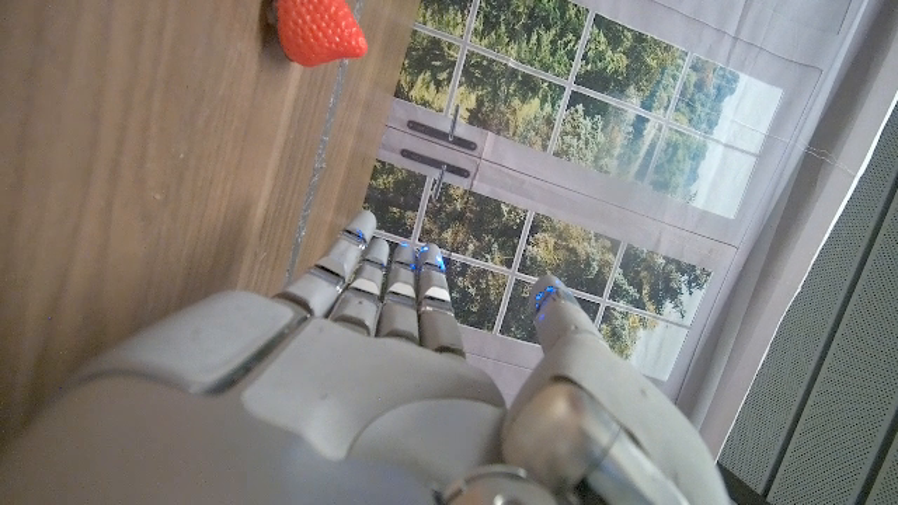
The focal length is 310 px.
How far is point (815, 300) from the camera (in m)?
1.101
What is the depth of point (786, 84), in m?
0.583
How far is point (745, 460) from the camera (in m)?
1.169
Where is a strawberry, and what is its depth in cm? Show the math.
Location: (319, 32)
Edges: (278, 35), (358, 27)
Size in pixels = sqrt((358 - 278)**2 + (35 - 27)**2) = 80 px
Physical size ~ 4.1 cm
Depth = focal length * physical size / size in pixels = 310 * 4.1 / 80 = 15.9 cm
